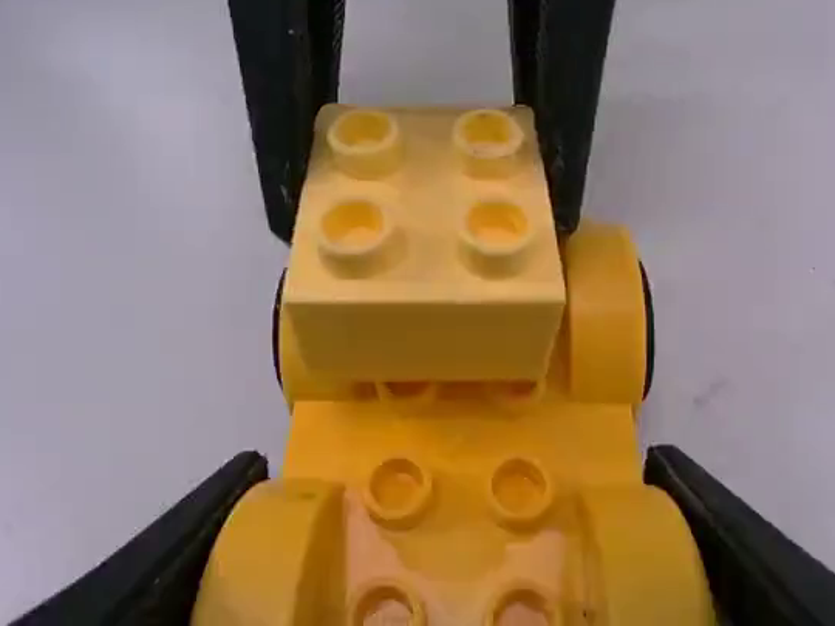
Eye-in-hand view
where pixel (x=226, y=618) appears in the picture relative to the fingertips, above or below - below
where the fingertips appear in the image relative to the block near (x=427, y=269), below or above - below
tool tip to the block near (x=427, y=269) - 0.041 m
